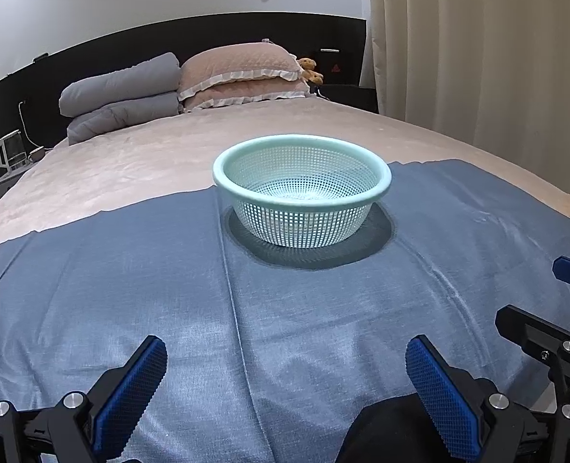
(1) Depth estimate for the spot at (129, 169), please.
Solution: 58.7 centimeters
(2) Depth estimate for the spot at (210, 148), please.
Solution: 66.1 centimeters
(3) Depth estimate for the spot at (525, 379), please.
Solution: 18.1 centimeters
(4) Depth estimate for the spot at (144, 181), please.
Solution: 50.6 centimeters
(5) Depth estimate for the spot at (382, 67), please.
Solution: 155.2 centimeters
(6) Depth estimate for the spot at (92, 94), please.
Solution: 106.4 centimeters
